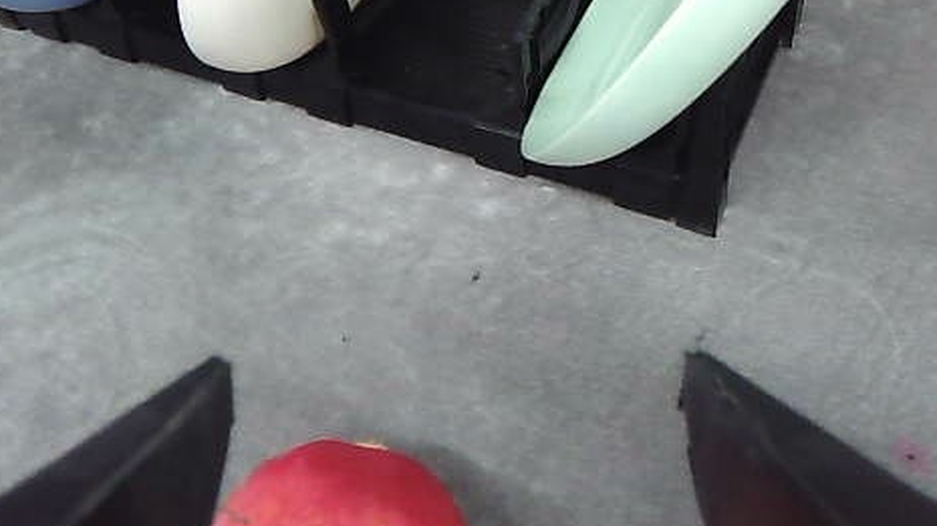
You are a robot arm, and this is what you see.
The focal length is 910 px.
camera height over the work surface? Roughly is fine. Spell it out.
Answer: thirty-one centimetres
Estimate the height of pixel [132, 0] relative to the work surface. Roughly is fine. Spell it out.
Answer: three centimetres
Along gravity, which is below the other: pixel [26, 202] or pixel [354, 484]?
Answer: pixel [26, 202]
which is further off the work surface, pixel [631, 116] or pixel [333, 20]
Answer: pixel [631, 116]
